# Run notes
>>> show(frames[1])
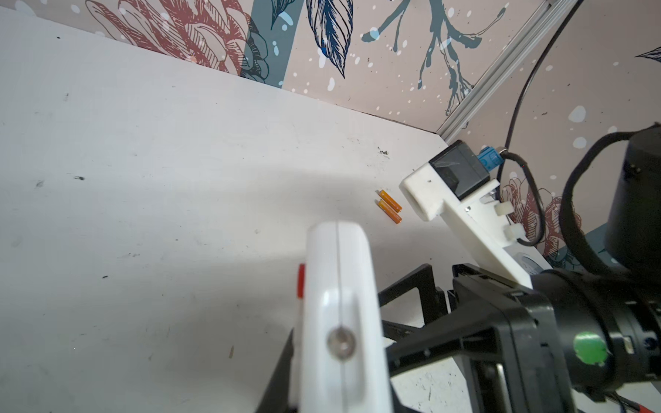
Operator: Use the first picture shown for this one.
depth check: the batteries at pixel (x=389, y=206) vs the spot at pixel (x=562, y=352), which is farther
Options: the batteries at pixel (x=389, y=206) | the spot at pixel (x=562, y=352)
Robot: the batteries at pixel (x=389, y=206)
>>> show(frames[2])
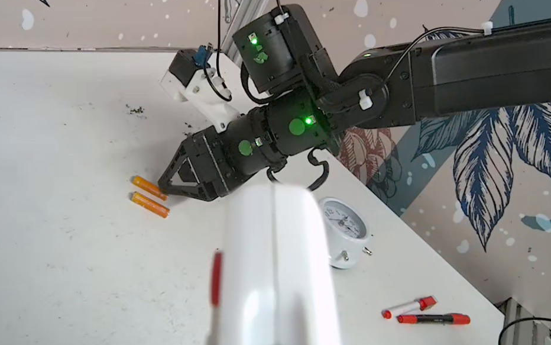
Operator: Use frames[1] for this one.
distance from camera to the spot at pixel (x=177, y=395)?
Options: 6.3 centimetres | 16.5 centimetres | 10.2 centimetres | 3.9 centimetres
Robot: 16.5 centimetres
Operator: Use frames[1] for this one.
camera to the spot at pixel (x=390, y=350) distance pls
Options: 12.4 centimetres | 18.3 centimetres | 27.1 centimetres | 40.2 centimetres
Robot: 12.4 centimetres
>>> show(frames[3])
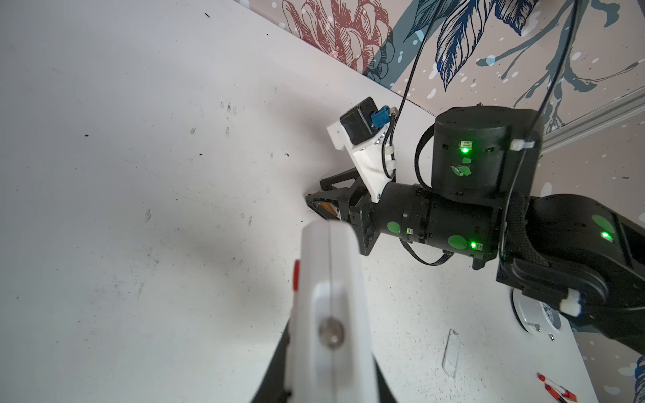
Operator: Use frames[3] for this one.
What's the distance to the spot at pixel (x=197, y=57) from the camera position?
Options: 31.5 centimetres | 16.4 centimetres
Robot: 31.5 centimetres
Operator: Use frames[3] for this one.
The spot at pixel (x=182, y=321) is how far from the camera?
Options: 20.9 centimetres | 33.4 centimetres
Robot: 20.9 centimetres
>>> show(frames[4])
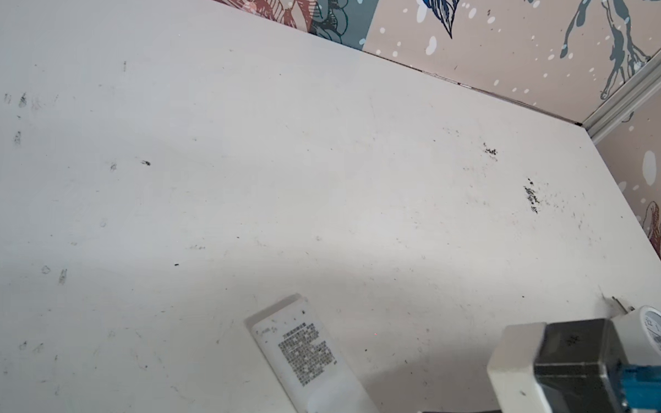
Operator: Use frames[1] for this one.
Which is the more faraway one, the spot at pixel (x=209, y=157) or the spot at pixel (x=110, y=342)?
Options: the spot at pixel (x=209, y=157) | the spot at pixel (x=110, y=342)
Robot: the spot at pixel (x=209, y=157)
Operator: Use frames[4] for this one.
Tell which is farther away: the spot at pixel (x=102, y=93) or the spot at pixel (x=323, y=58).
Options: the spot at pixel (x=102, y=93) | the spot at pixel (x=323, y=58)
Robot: the spot at pixel (x=323, y=58)
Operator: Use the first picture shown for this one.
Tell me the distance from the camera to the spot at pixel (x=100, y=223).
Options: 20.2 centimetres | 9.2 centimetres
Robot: 20.2 centimetres
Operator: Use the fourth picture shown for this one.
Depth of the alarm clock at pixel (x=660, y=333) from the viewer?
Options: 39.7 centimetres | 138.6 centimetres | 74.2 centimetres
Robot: 39.7 centimetres
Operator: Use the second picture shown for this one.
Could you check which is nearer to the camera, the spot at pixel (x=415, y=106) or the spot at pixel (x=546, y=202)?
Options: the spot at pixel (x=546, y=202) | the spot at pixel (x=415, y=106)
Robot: the spot at pixel (x=415, y=106)
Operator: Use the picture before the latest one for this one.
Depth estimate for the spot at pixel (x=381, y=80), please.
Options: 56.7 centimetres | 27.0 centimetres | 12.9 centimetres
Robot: 56.7 centimetres
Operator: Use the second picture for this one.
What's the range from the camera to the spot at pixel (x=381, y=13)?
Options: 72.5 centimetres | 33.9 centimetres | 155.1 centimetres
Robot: 72.5 centimetres
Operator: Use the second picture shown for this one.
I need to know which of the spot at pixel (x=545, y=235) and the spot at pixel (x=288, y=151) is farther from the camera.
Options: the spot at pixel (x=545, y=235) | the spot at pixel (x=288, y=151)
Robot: the spot at pixel (x=545, y=235)
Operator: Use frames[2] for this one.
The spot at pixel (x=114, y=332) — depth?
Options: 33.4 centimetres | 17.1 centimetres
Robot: 33.4 centimetres
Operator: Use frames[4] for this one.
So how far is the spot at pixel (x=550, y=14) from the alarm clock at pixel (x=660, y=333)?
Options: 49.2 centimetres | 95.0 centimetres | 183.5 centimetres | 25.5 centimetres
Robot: 49.2 centimetres
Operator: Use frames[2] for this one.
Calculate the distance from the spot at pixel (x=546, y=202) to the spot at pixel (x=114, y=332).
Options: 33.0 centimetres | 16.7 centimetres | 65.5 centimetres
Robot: 65.5 centimetres
